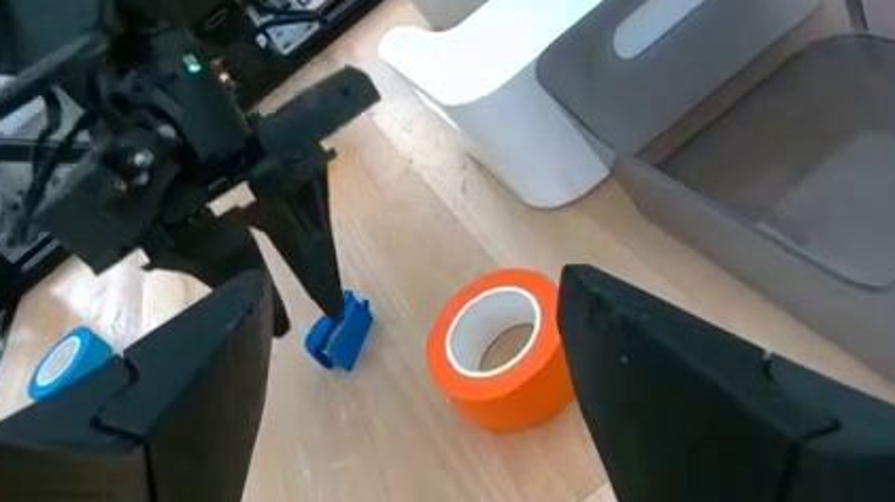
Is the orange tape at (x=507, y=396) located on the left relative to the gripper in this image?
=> no
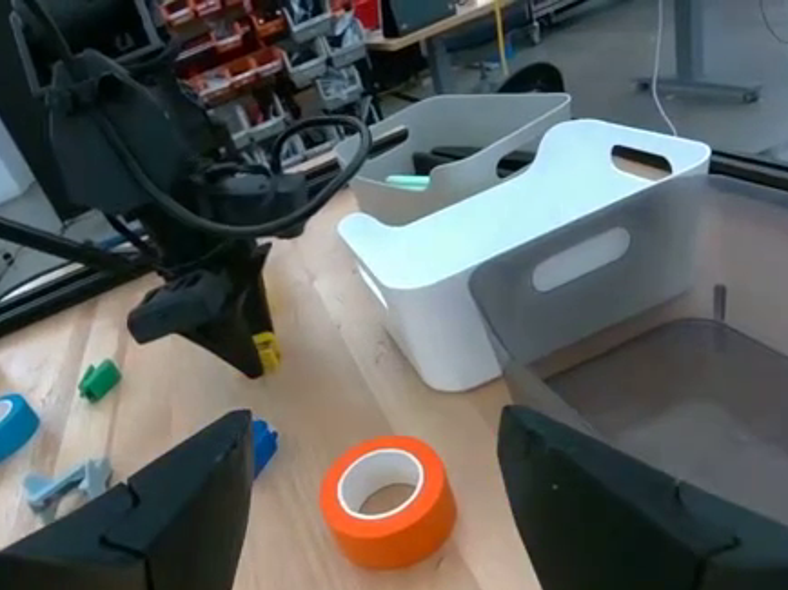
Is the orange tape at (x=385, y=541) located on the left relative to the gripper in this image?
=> no
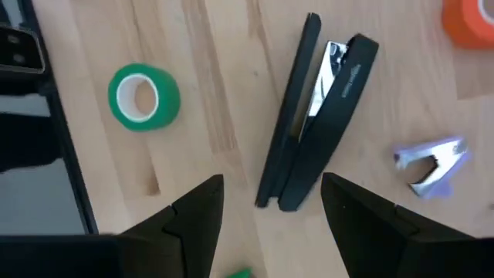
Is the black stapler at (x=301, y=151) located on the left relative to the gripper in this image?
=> no
